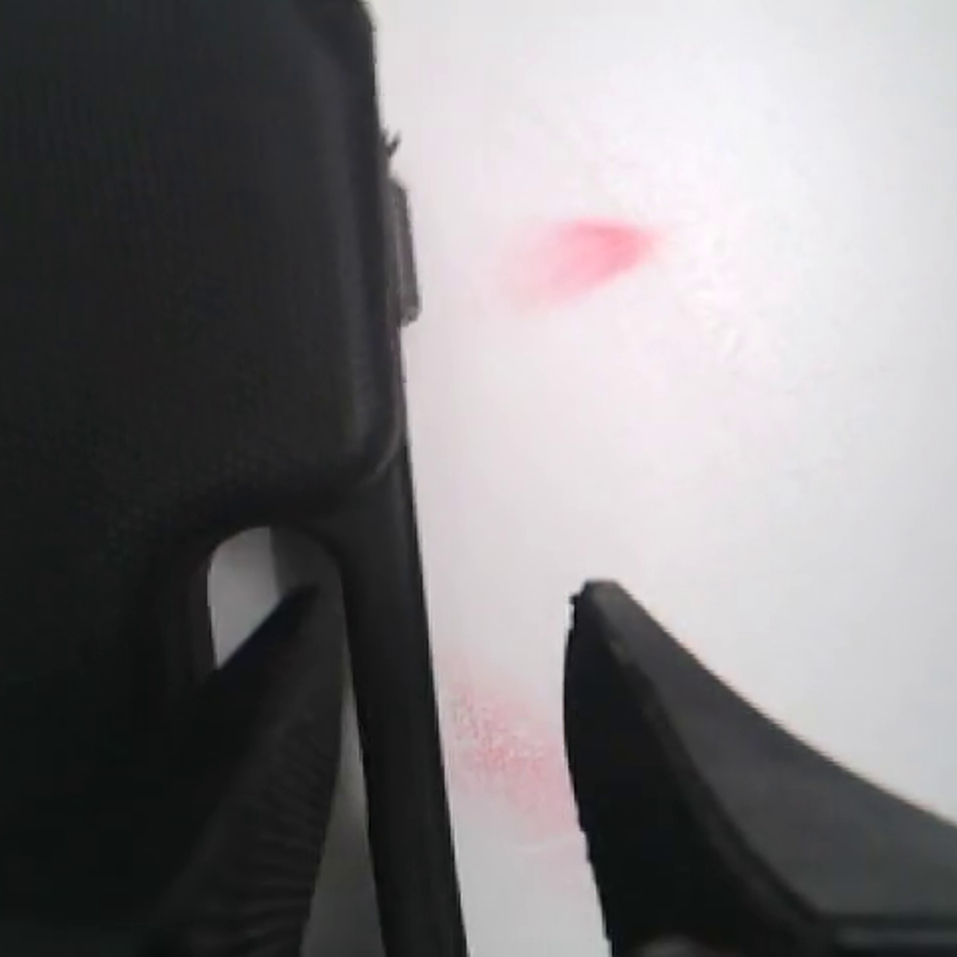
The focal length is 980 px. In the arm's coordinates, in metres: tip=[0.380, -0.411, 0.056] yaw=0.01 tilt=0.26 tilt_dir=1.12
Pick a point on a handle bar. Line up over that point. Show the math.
Handle bar: at (407, 718)
Going straight down, the gripper lands at: (430, 604)
Offset right in the picture ~ -0.004 m
Offset up in the picture ~ -0.017 m
Picture right, in the arm's axes = (cos(yaw), sin(yaw)) = (cos(0.01), sin(0.01)) = (1.000, 0.010)
Picture up, in the arm's axes = (-sin(yaw), cos(yaw)) = (-0.010, 1.000)
Move = offset right * picture right + offset up * picture up = -0.004 * (1.000, 0.010) + (-0.017) * (-0.010, 1.000) = (-0.004, -0.017) m
Target = tip + move = (0.380, -0.411) + (-0.004, -0.017) = (0.376, -0.428) m
Length of the move = sqrt((-0.004)**2 + (-0.017)**2) = 0.017 m
Lined up before the move (within 0.02 m)? 0.017 < 0.02, so yes
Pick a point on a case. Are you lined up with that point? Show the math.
Case: at (72, 357)
Going straight down, the gripper lands at: (430, 604)
Offset right in the picture ~ -0.050 m
Offset up in the picture ~ 0.040 m
Picture right, in the arm's axes = (cos(yaw), sin(yaw)) = (cos(0.01), sin(0.01)) = (1.000, 0.010)
Picture up, in the arm's axes = (-sin(yaw), cos(yaw)) = (-0.010, 1.000)
Move = offset right * picture right + offset up * picture up = -0.050 * (1.000, 0.010) + 0.040 * (-0.010, 1.000) = (-0.050, 0.040) m
Target = tip + move = (0.380, -0.411) + (-0.050, 0.040) = (0.330, -0.371) m
Length of the move = sqrt((-0.050)**2 + 0.040**2) = 0.064 m
Lined up (within 0.02 m)? 0.064 >= 0.02, so no
